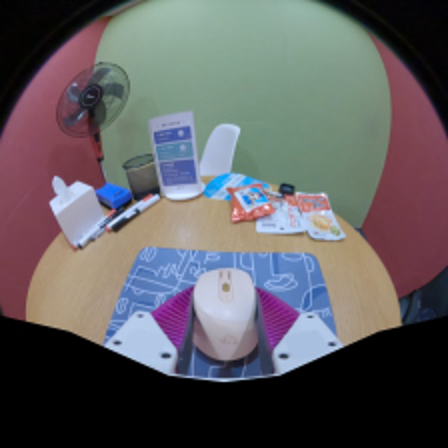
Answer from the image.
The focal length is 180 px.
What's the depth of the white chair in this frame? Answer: Approx. 806 millimetres.
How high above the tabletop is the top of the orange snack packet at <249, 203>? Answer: Approx. 32 millimetres.
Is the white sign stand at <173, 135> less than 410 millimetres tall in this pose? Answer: Yep.
